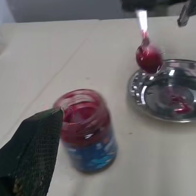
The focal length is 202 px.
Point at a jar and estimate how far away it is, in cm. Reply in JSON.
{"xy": [87, 129], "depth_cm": 17.9}
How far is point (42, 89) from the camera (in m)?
0.36
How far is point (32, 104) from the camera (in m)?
0.33
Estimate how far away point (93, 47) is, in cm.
47.0
